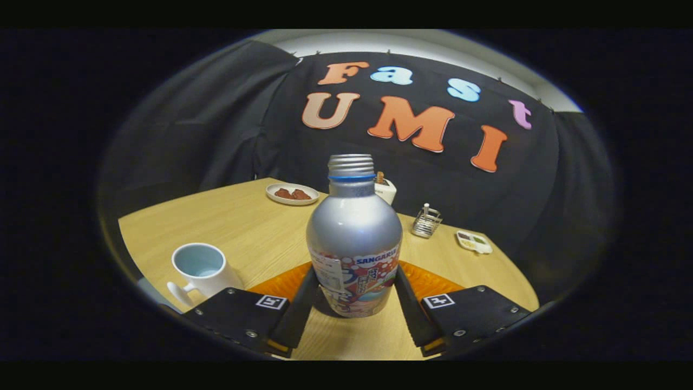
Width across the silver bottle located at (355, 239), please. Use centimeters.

roughly 6cm

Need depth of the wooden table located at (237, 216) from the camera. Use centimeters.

41cm.

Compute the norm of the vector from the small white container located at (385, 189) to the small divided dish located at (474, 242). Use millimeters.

Estimated: 488mm.

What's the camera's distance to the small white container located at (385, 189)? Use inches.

Approximately 23in.

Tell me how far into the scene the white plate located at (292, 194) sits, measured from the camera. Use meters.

About 0.71m from the camera.

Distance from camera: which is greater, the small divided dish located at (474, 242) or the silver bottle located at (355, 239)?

The small divided dish is further.

